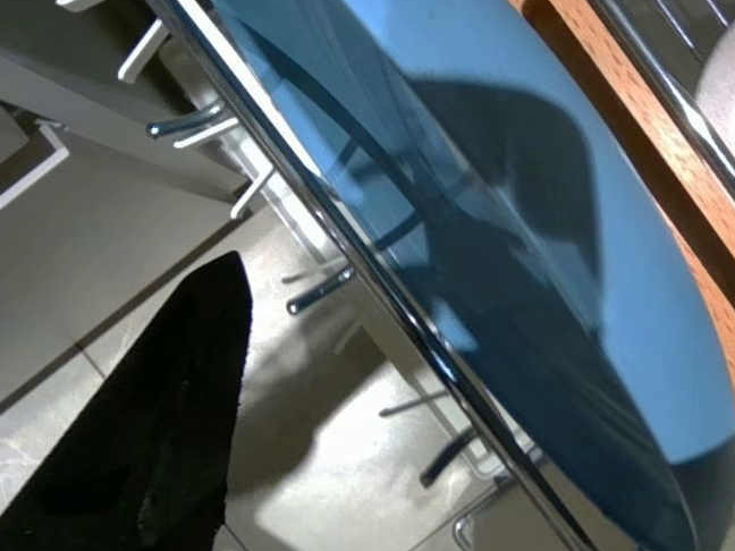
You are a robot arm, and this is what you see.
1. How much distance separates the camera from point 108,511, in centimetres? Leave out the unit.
7.4
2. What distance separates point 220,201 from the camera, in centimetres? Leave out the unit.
67.2
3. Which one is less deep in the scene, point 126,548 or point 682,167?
point 126,548
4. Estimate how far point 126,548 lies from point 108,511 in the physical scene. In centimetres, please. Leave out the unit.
0.5
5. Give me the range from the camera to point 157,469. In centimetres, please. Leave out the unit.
8.0
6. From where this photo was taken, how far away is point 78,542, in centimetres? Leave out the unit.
7.1
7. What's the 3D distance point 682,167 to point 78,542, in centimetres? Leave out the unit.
16.7
